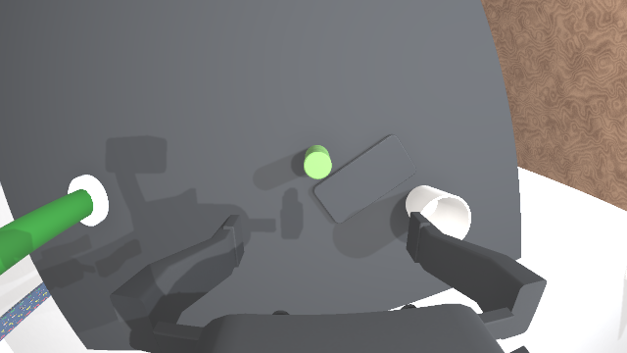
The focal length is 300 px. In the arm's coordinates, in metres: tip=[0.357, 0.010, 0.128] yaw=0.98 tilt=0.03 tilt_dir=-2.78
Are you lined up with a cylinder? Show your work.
Cylinder: at (317, 162)
Where the gripper would land: (319, 162)
Offset right in the image ≈ -0.001 m
Offset up in the image ≈ 0.000 m
Image right, in the arm's axes = (cos(yaw), sin(yaw)) = (cos(0.98), sin(0.98)) = (0.557, 0.830)
Image up, in the arm's axes = (-sin(yaw), cos(yaw)) = (-0.830, 0.557)
Move = offset right × image right + offset up × image up = -0.001 × (0.557, 0.830) + 0.000 × (-0.830, 0.557) = (-0.001, -0.001) m
Goal = tip + move = (0.357, 0.010) + (-0.001, -0.001) = (0.356, 0.009) m
Distance to move = √((-0.001)² + (-0.001)²) = 0.001 m
Lined up (within 0.02 m)? 0.001 < 0.02, so yes
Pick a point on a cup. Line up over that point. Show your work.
Cup: at (441, 211)
Where the gripper would land: (319, 162)
Offset right in the image ≈ 0.181 m
Offset up in the image ≈ -0.081 m
Image right, in the arm's axes = (cos(yaw), sin(yaw)) = (cos(0.98), sin(0.98)) = (0.557, 0.830)
Image up, in the arm's axes = (-sin(yaw), cos(yaw)) = (-0.830, 0.557)
Move = offset right × image right + offset up × image up = 0.181 × (0.557, 0.830) + (-0.081) × (-0.830, 0.557) = (0.168, 0.105) m
Goal = tip + move = (0.357, 0.010) + (0.168, 0.105) = (0.525, 0.115) m
Distance to move = √(0.168² + 0.105²) = 0.198 m
Lined up before moving (within 0.02 m)? 0.198 ≥ 0.02, so no
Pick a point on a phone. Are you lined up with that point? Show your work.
Phone: at (364, 178)
Where the gripper would land: (319, 162)
Offset right in the image ≈ 0.064 m
Offset up in the image ≈ -0.034 m
Image right, in the arm's axes = (cos(yaw), sin(yaw)) = (cos(0.98), sin(0.98)) = (0.557, 0.830)
Image up, in the arm's axes = (-sin(yaw), cos(yaw)) = (-0.830, 0.557)
Move = offset right × image right + offset up × image up = 0.064 × (0.557, 0.830) + (-0.034) × (-0.830, 0.557) = (0.064, 0.034) m
Goal = tip + move = (0.357, 0.010) + (0.064, 0.034) = (0.421, 0.044) m
Distance to move = √(0.064² + 0.034²) = 0.072 m
Lined up (within 0.02 m)? 0.072 ≥ 0.02, so no
